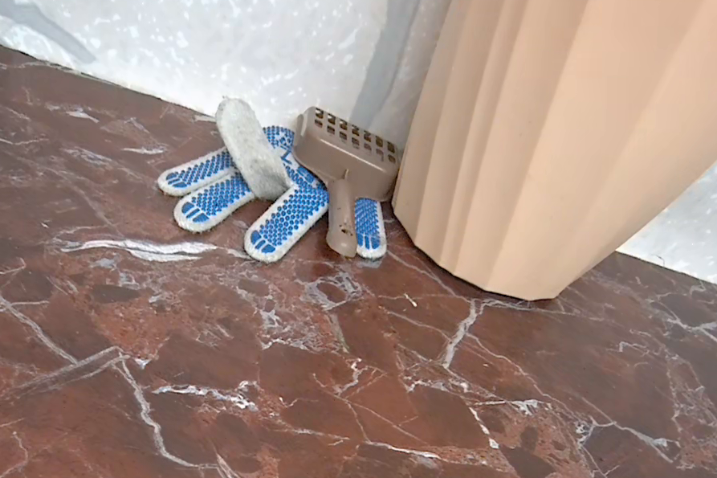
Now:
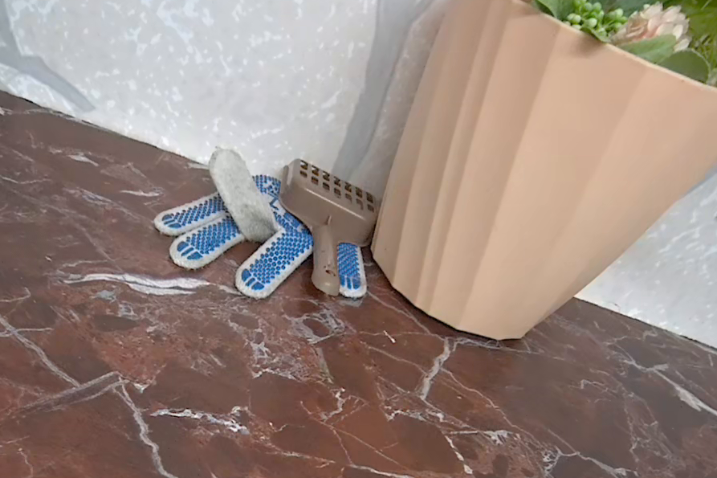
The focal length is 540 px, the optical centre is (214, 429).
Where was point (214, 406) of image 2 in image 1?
[220, 381]
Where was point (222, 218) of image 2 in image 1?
[231, 175]
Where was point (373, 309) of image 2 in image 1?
[393, 270]
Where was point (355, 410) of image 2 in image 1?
[372, 382]
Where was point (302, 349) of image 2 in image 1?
[315, 317]
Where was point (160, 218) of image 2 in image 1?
[164, 177]
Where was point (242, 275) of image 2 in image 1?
[251, 238]
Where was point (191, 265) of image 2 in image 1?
[197, 228]
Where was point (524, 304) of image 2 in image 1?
[560, 259]
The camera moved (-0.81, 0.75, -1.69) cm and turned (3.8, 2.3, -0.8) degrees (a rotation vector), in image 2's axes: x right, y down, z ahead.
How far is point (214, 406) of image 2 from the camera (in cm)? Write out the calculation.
Same point in image 1: (220, 381)
Lens distortion: small
With the camera's turn undone = (220, 381) rotated by (-3.8, -2.3, 0.8) degrees = (199, 417)
Shift in x = 199 - 214 = -15 px
Pixels from centre = 199 - 214 = -15 px
Depth = (focal length * move right - pixels from centre * move ahead) / shift = (540 * (-0.81) - (-15) * (-1.69)) / (-15) = (-437.4 - 25.35) / (-15) = -462.75 / (-15) = 30.9 cm
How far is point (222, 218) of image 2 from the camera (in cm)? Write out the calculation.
Same point in image 1: (231, 175)
Lens distortion: small, but non-square pixels can throw off triangulation
Depth ≈ 42.8 cm
